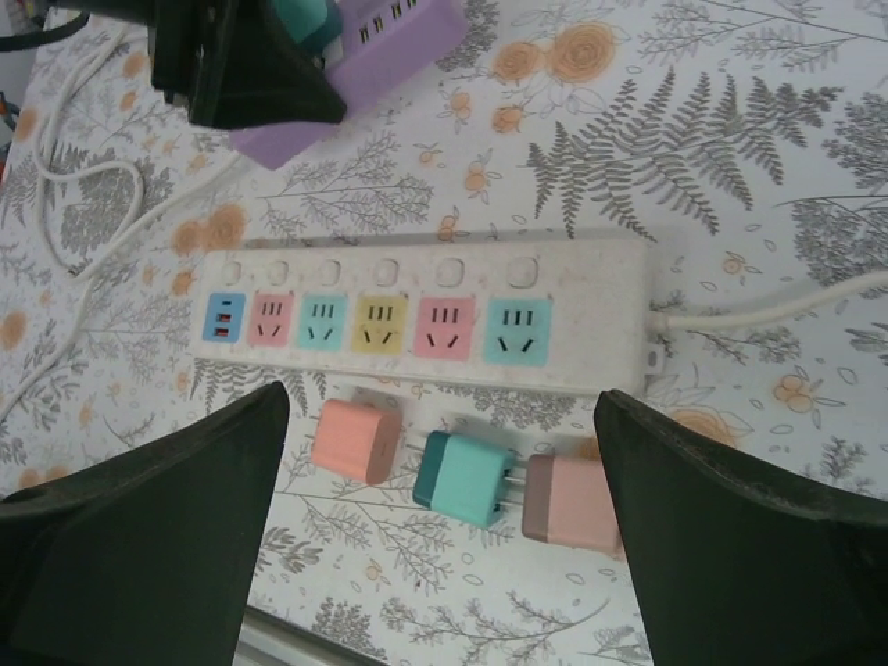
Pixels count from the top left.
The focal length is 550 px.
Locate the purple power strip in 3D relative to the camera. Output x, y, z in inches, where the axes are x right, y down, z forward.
(-0.5, -6.1, 11.1)
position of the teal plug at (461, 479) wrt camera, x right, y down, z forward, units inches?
(0.3, 3.0, 11.1)
